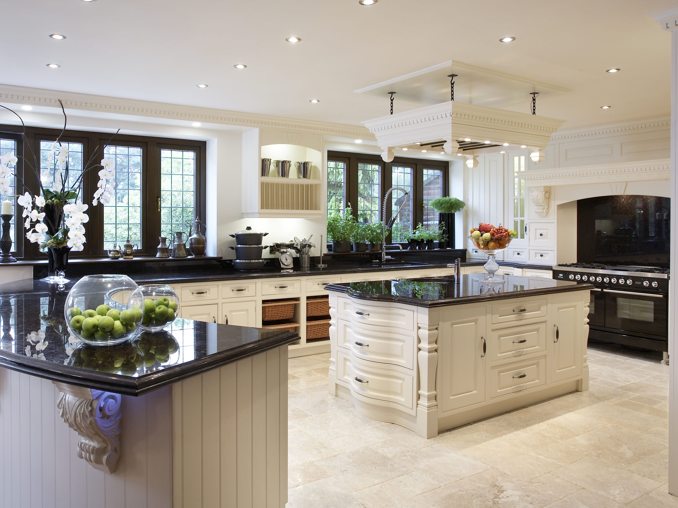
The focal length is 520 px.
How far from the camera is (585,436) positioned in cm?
340

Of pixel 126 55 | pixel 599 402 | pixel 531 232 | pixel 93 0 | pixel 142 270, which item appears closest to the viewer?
pixel 93 0

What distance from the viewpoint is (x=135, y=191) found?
5223mm

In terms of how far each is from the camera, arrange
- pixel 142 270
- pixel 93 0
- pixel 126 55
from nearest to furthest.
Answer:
pixel 93 0, pixel 126 55, pixel 142 270

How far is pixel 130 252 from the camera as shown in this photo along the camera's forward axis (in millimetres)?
5006

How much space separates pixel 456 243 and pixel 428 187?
3.03 feet

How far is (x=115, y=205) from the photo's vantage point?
16.9 feet

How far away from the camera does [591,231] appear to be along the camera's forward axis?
21.2 ft

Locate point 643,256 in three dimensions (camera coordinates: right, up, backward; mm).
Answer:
(3478, -27, -6068)

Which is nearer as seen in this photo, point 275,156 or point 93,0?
point 93,0

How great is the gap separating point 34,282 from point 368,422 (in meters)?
2.56

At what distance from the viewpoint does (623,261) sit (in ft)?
20.4

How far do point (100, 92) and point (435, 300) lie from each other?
3322 mm

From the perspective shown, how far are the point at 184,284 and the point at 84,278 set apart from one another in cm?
284

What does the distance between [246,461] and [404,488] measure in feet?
3.98

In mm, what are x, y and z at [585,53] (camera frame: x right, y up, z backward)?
(1636, 1333, -3506)

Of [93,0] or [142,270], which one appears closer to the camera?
[93,0]

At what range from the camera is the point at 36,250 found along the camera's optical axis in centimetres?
469

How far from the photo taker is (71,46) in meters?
3.18

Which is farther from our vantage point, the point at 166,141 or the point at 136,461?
the point at 166,141

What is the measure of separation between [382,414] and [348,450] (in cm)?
53

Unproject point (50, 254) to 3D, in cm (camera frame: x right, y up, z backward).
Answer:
(-199, 0, -345)

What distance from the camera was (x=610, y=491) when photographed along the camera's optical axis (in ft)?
8.83
